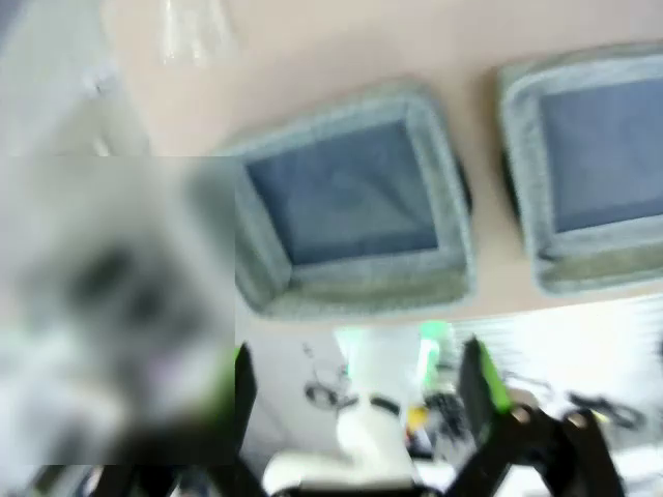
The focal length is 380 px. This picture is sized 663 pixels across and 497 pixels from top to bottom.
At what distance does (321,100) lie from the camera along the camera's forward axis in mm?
377

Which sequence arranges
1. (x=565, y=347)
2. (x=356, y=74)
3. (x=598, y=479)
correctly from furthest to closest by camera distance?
1. (x=565, y=347)
2. (x=356, y=74)
3. (x=598, y=479)

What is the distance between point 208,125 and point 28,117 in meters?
2.43

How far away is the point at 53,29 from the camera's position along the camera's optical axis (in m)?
1.36

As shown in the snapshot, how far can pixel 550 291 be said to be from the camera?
33.6 centimetres

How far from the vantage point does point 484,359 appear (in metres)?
0.12

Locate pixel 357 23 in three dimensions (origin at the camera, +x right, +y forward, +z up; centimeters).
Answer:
(2.1, 32.1, 22.7)

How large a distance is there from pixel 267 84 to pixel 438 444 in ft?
2.97

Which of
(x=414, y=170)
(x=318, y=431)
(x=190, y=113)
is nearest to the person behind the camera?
(x=414, y=170)

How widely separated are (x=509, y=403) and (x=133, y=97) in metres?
0.55

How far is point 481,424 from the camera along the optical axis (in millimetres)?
105

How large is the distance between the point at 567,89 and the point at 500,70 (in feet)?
0.22

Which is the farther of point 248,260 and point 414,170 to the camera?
point 248,260

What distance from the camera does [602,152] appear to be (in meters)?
0.30

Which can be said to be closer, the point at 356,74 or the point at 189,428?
the point at 189,428

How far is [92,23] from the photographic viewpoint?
129.8 centimetres

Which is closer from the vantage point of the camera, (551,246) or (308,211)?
(551,246)

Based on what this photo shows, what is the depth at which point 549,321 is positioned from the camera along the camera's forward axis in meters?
0.60

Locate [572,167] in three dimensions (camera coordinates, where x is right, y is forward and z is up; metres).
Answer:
(0.239, 0.323, 0.088)

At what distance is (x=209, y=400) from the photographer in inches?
4.16

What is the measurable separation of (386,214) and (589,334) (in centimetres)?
49.6

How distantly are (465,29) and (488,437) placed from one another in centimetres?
34.2

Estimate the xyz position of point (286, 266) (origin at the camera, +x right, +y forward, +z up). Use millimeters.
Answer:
(-68, 510, -17)
